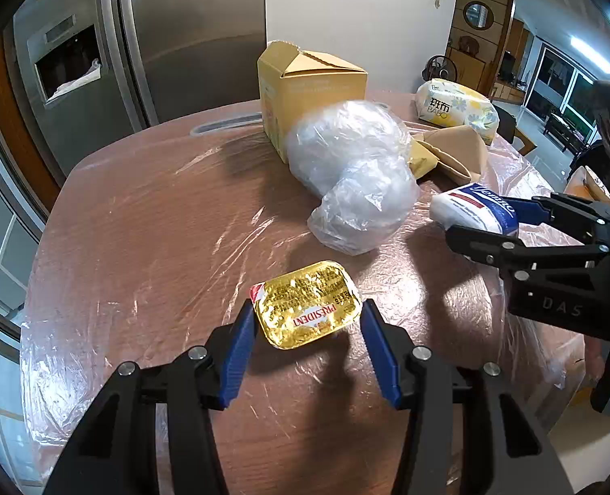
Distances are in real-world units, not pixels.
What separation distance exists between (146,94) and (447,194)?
86.6 centimetres

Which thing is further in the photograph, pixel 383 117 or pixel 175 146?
pixel 175 146

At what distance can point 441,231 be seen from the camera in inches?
6.88

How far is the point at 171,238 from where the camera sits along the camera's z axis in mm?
165

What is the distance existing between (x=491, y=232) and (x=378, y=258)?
0.076m

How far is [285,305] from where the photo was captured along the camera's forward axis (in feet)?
0.367

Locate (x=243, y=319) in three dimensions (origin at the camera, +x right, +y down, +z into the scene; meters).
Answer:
(-0.026, 0.029, 0.097)

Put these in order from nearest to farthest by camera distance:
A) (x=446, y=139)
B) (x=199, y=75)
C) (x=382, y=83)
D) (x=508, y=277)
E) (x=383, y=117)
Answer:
(x=508, y=277) → (x=383, y=117) → (x=446, y=139) → (x=199, y=75) → (x=382, y=83)

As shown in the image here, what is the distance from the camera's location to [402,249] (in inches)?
6.47

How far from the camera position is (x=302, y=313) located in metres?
0.111

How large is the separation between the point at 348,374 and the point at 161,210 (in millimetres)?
185

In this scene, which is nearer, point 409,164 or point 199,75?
point 409,164

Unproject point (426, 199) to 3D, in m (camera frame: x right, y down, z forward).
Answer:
(0.105, -0.042, 0.194)

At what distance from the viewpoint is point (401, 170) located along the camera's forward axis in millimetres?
128

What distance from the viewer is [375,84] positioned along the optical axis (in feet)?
5.621

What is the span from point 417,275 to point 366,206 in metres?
0.066

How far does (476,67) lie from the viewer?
83.05 inches
